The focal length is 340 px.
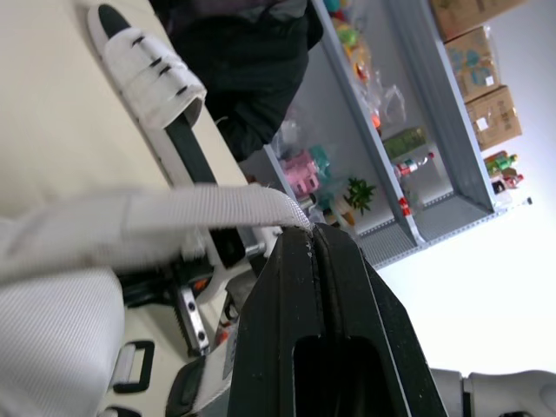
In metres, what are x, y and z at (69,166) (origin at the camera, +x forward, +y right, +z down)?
(0.258, -0.158, -0.033)

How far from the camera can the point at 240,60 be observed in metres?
0.85

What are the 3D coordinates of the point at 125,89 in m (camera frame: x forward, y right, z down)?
(0.373, -0.168, -0.132)

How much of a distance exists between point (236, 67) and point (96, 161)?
64.4cm

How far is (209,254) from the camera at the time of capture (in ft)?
0.75

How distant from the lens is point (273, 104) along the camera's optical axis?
91.8 cm

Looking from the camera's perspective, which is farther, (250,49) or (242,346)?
(250,49)

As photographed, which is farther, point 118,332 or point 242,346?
point 118,332

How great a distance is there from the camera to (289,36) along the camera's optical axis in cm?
85.6

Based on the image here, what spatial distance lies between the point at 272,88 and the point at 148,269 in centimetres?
76.0

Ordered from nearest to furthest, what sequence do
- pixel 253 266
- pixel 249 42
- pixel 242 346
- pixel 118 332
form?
pixel 242 346
pixel 118 332
pixel 253 266
pixel 249 42

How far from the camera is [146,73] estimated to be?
0.37m

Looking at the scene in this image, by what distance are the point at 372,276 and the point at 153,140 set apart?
0.37m

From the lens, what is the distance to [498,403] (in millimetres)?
295

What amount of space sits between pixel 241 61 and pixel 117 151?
0.61m

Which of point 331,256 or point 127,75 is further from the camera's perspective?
point 127,75

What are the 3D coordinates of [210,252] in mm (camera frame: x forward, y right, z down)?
(229, -45, 28)

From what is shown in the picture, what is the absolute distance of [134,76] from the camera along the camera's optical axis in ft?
1.21

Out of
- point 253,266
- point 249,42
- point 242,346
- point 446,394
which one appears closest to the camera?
point 242,346

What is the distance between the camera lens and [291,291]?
0.212 ft

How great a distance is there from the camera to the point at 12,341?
107mm

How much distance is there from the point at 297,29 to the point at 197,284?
31.95 inches

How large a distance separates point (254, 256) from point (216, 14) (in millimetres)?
810
